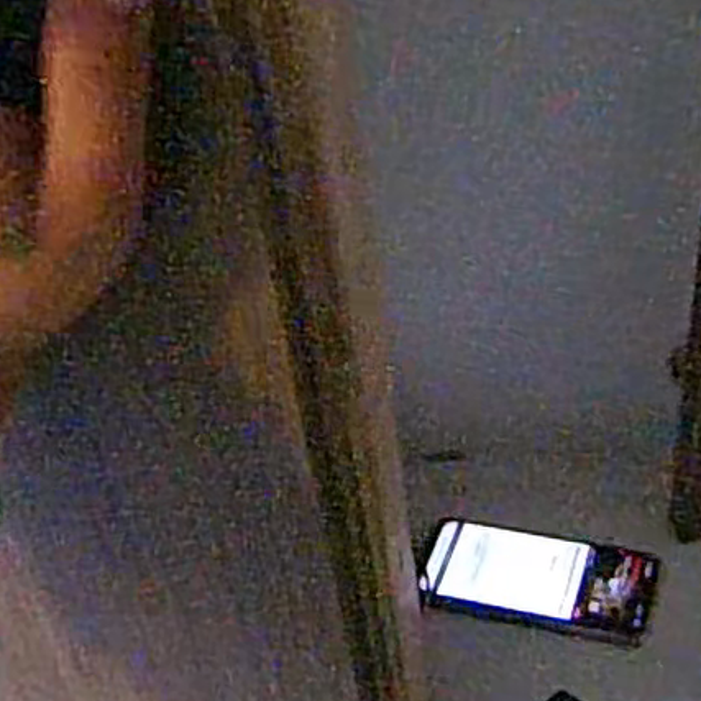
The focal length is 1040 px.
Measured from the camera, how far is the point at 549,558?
2.410 ft

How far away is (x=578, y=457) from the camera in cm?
75.0

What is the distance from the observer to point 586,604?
26.85 inches

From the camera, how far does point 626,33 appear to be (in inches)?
25.71

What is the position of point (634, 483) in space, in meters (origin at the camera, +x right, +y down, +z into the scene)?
(0.201, 0.095, 0.724)

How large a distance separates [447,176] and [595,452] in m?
0.220

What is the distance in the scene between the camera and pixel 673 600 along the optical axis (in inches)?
27.71

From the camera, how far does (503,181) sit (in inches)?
28.59

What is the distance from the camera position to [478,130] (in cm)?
71.8

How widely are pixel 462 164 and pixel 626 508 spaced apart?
26.5cm

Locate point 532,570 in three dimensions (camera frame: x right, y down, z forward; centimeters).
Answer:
(13.1, 15.9, 73.1)

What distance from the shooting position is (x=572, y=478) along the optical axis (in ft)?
2.474

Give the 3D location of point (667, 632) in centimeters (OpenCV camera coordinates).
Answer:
(22.2, 19.8, 70.3)

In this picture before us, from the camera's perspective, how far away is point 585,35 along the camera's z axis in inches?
26.23
